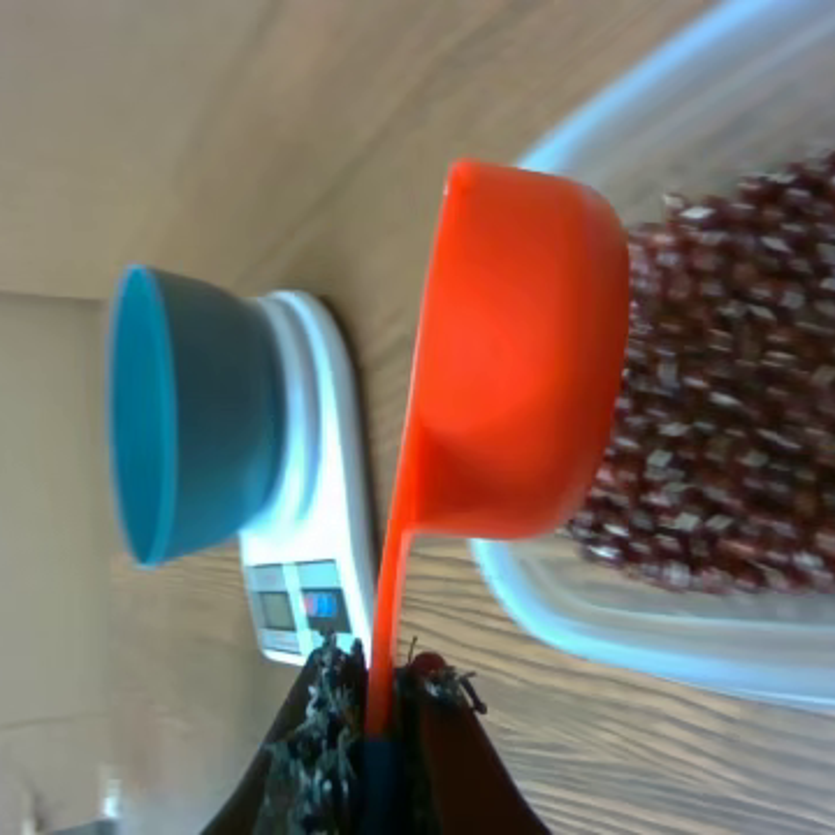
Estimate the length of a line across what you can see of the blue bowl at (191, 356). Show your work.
True size ≈ 13.6 cm
Edge pixels: (195, 281), (195, 548)
Size in the image = 548 - 281 = 267 px
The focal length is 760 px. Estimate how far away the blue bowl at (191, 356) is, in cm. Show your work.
Depth = focal length · true size / size in the image = 760 · 13.6 / 267 = 38.7 cm
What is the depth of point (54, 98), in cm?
61.2
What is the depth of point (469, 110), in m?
0.323
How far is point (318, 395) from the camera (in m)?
0.392
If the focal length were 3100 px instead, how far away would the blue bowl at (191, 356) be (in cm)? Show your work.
Depth = focal length · true size / size in the image = 3100 · 13.6 / 267 = 157.9 cm
